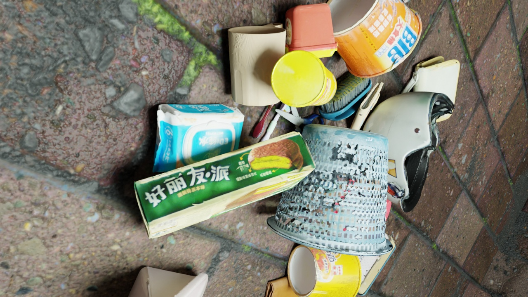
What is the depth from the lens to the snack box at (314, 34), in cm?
60.1
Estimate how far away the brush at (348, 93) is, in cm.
74.9
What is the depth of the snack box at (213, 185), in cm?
53.9
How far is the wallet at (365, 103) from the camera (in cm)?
79.7
